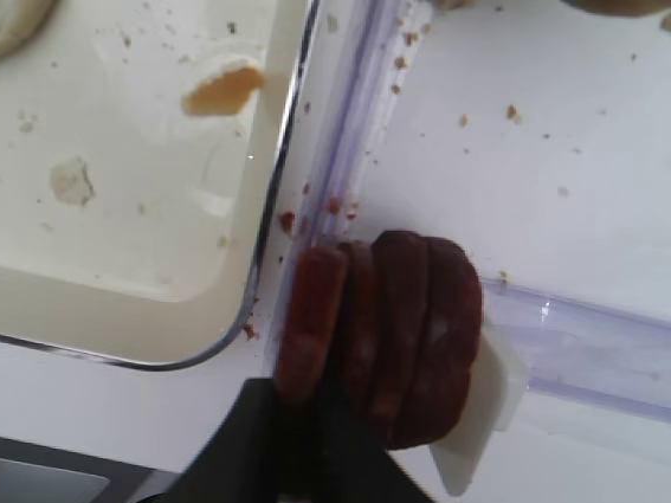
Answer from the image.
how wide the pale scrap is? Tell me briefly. The real width of the pale scrap is roughly 1.1cm.
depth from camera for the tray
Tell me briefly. Judging by eye, the tray is 18.0cm from the camera.
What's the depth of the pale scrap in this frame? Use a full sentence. Looking through the camera, the pale scrap is about 17.1cm away.
